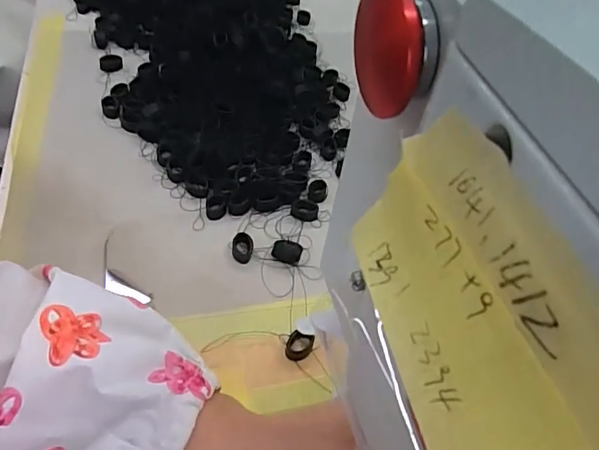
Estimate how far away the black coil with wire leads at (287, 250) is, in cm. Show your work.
Opposite edges: (272, 247), (301, 256)
Actual size ≈ 2.1 cm
Size in the image = √((301 − 272)² + (256 − 247)²) = 30 px
Focal length ≈ 500 px
Distance from the camera = focal length × actual size / size in the image = 500 × 2.1 / 30 = 35.0 cm
